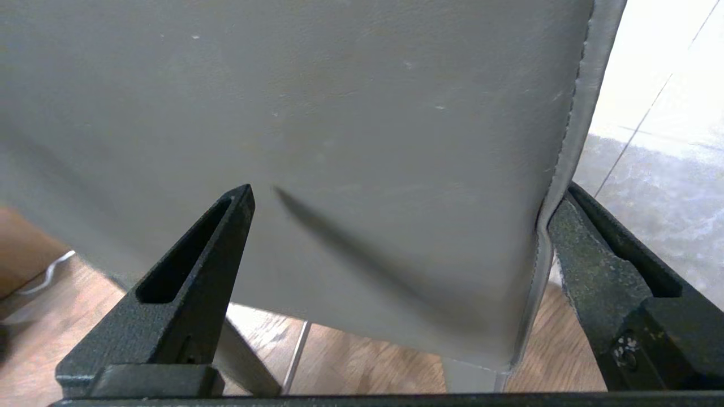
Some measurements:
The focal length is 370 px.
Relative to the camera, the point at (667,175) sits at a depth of 853 mm.
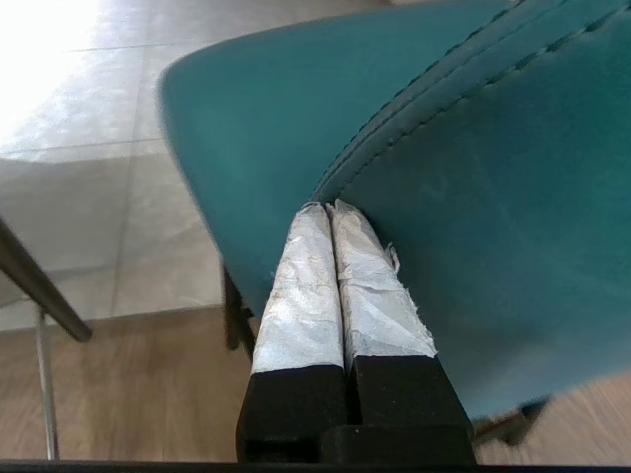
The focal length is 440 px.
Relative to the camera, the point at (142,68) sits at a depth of 1485 mm.
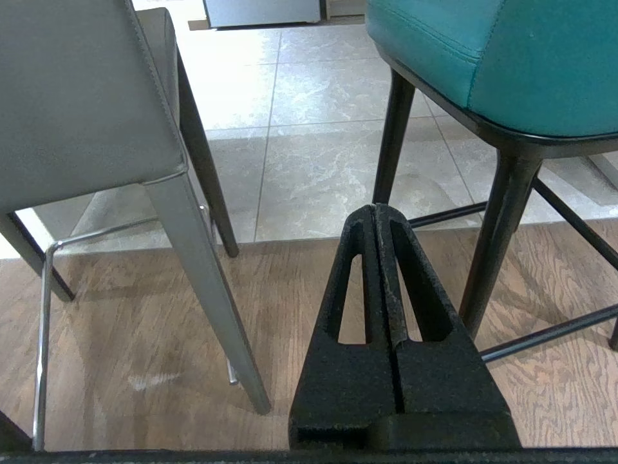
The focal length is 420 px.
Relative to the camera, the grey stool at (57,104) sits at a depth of 332 mm.
